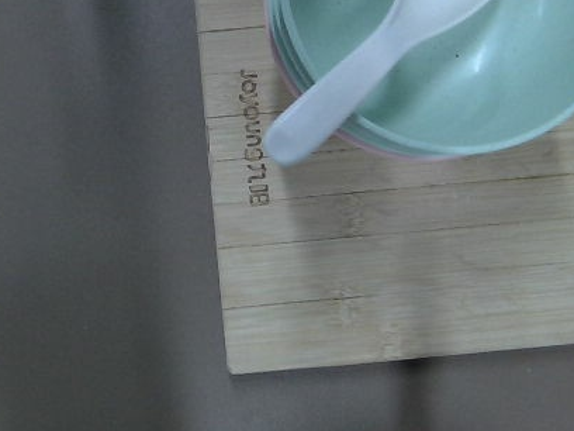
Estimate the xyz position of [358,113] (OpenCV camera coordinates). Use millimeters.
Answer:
(26, -37, 238)

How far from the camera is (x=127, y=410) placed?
0.338 m

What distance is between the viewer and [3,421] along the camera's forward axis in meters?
0.333

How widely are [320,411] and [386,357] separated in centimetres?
4.5

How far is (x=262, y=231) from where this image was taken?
33.5 centimetres

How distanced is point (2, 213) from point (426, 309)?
0.745ft

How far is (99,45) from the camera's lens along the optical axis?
0.338 m

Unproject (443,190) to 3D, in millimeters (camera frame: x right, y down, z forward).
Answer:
(80, -13, 343)

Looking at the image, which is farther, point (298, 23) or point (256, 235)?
point (256, 235)

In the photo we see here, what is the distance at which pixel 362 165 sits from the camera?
13.36 inches

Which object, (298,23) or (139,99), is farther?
(139,99)

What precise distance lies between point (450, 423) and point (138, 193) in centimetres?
20.2

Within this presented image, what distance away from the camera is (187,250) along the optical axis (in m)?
0.340

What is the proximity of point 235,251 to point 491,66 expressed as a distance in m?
0.149

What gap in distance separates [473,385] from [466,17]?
18.6 centimetres

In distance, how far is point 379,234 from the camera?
13.38 inches

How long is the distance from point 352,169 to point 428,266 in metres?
0.063

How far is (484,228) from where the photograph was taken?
344 millimetres

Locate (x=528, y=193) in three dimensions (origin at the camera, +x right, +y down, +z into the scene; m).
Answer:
(0.123, -0.011, 0.346)

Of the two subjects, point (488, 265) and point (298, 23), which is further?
point (488, 265)

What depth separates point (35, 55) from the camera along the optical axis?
0.335m
